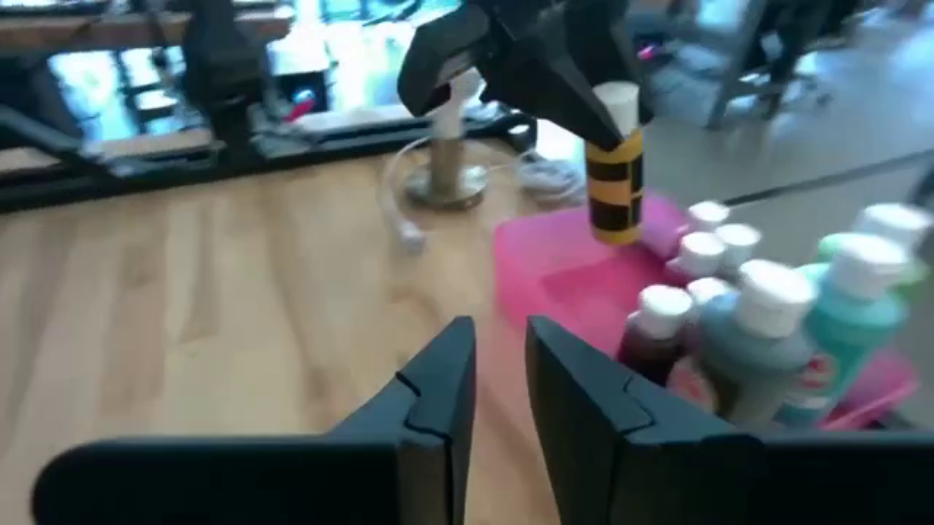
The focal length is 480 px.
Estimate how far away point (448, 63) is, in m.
0.213
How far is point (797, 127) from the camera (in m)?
3.144
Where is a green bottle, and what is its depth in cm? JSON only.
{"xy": [896, 220], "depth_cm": 25.3}
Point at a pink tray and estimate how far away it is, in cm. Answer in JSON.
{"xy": [572, 279], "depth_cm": 46.1}
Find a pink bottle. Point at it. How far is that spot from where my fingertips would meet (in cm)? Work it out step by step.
Where the fingertips would meet: at (510, 338), depth ≈ 10.9 cm
Pink bottle: at (695, 264), depth ≈ 34.1 cm
Ahead = object depth - fingertip depth = 34.1 - 10.9 = 23.2 cm
Right of the fingertips ≈ 15.6 cm
Down from the fingertips ≈ -1.3 cm
Distance = √(ahead² + right² + down²) = √(23.2² + 15.6² + (-1.3)²) = 28.0 cm
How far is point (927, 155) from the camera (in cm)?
286.1
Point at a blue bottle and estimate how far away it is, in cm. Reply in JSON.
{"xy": [854, 320], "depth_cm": 23.2}
